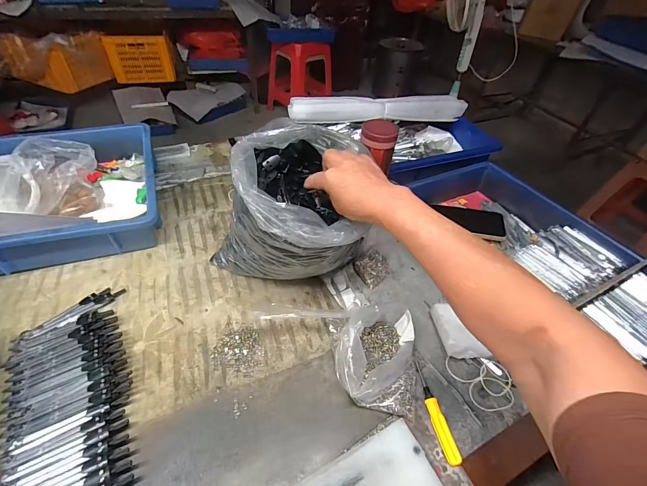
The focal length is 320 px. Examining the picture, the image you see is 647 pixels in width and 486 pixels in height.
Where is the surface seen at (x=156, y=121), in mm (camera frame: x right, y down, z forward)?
(-942, -686, 1819)

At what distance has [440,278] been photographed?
11.66 inches

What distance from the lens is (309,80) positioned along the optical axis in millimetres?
2095

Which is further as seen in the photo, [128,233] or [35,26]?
[35,26]

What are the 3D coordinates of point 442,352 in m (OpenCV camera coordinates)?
(0.167, 0.153, 0.450)

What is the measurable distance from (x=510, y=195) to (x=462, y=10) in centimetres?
128.8

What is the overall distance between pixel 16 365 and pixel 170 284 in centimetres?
19.2

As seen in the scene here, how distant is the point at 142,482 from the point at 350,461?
0.693ft

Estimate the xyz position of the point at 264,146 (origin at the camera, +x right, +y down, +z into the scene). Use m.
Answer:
(-0.073, -0.119, 0.397)

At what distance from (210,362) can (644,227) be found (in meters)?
1.743

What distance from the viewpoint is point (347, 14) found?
204.0 cm

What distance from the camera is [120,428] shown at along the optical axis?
1.148ft

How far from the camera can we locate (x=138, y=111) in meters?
1.745

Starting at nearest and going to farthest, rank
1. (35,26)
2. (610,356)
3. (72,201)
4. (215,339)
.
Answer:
(610,356)
(215,339)
(72,201)
(35,26)

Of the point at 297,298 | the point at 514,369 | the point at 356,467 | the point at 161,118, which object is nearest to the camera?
the point at 514,369

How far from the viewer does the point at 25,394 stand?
1.187 feet

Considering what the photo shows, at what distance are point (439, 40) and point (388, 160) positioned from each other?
84.10 inches

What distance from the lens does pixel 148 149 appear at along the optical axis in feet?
1.930

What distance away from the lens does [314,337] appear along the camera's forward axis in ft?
1.495

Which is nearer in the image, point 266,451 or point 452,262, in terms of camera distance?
point 452,262

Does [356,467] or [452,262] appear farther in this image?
[356,467]

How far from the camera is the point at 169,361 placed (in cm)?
41.9

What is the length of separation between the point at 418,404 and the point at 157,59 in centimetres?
213.9
